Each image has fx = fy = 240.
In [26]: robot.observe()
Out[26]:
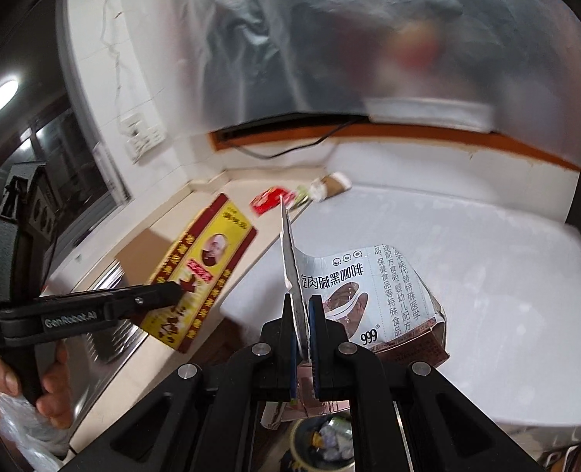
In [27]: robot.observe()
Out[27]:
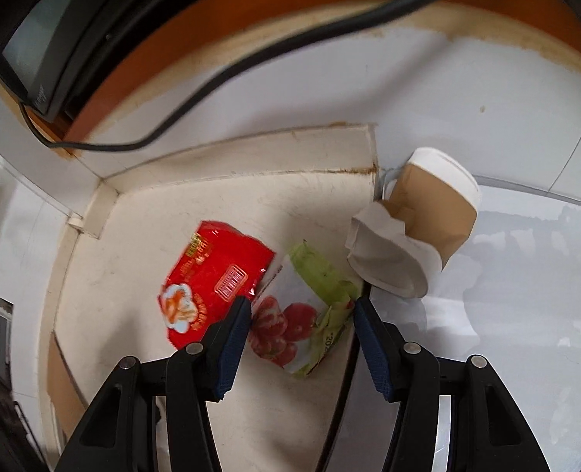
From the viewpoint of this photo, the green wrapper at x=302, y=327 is 122 mm away.
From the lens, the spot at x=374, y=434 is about 96 mm away.
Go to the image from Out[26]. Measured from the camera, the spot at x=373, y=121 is 423 mm away.
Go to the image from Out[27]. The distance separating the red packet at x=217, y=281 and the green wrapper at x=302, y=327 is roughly 66 mm.
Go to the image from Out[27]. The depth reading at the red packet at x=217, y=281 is 153 mm.
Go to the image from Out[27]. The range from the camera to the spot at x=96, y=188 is 274 mm.
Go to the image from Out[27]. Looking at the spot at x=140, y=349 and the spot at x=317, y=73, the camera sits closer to the spot at x=317, y=73.
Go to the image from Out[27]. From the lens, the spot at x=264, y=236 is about 183 mm away.
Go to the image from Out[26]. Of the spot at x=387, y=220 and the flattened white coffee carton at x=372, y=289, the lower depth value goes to the flattened white coffee carton at x=372, y=289.
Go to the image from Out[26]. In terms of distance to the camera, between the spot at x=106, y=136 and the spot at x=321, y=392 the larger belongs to the spot at x=106, y=136.
